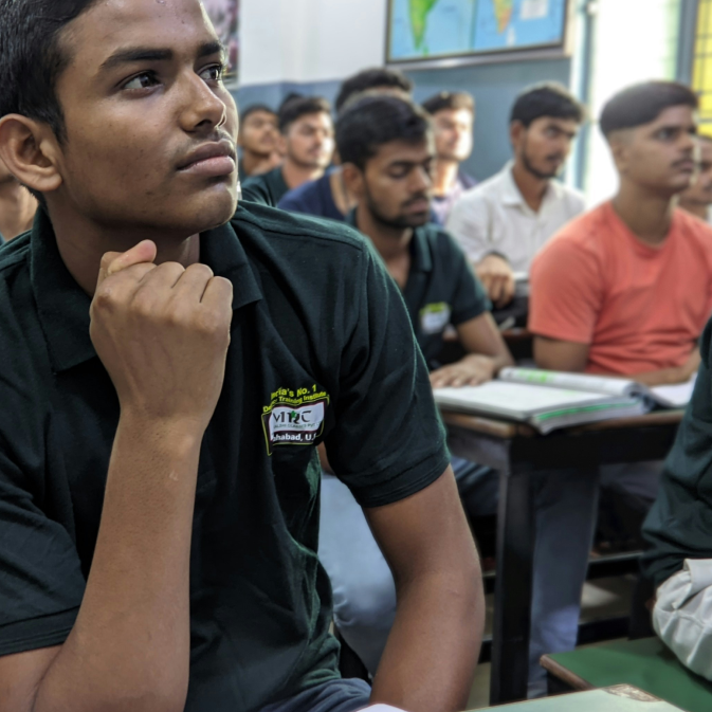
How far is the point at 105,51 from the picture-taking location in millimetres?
881

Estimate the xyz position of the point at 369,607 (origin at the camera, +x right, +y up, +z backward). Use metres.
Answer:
(0.02, -0.44, -1.66)

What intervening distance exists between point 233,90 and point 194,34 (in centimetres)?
705

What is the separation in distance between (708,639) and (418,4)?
5159mm

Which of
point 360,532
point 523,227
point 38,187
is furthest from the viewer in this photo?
point 523,227

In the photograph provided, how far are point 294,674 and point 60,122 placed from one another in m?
0.60

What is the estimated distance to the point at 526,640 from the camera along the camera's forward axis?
1.81 m

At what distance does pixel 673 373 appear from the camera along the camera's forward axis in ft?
8.47

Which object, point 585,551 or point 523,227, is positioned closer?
point 585,551

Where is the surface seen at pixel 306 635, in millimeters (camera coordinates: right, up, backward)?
(-52, -292, -1004)

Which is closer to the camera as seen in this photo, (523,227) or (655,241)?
(655,241)

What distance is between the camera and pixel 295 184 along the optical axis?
472 cm

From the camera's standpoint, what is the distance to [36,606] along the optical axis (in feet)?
2.64

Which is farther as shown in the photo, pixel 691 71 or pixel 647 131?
pixel 691 71

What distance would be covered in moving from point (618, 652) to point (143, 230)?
832mm

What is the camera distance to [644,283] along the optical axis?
103 inches

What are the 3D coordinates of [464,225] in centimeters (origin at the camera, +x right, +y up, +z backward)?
(46, 55, -407)

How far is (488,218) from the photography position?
409cm

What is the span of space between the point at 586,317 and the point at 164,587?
197cm

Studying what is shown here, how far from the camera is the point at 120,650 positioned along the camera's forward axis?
782mm

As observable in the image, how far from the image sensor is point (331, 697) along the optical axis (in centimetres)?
99

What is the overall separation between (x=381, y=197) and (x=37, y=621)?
1.96 meters

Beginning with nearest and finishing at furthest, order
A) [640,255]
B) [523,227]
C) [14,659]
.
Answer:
1. [14,659]
2. [640,255]
3. [523,227]
